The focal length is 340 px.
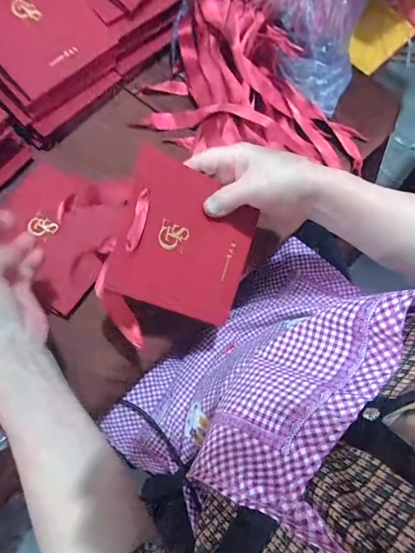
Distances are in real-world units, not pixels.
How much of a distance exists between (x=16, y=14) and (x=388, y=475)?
628mm

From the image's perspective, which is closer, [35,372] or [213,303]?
[35,372]

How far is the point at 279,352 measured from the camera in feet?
0.970

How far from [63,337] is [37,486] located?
0.191 metres

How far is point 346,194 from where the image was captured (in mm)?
360

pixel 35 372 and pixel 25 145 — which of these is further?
pixel 25 145

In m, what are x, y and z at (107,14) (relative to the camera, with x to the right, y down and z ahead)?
(-0.132, -0.337, 0.509)

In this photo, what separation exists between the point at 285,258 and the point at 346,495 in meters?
0.373

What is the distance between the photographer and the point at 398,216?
1.245 ft

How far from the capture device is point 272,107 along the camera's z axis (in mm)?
503

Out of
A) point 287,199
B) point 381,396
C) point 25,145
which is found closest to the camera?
point 381,396

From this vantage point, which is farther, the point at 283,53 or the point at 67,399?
the point at 283,53

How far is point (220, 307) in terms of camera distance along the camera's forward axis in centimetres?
37.5

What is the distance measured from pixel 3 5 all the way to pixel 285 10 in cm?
36.8

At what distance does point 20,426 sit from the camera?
253mm

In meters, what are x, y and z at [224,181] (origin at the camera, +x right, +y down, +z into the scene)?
(0.017, -0.092, 0.365)

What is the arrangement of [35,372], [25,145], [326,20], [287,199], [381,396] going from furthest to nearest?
[326,20]
[25,145]
[287,199]
[35,372]
[381,396]

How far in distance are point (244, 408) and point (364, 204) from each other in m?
0.250

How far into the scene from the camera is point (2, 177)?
47.9 cm

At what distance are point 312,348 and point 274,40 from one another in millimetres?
454

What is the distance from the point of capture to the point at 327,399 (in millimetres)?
225

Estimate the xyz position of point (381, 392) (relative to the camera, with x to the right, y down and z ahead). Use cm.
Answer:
(11.5, 7.8, 21.8)

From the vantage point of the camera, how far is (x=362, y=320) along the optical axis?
24.7 centimetres
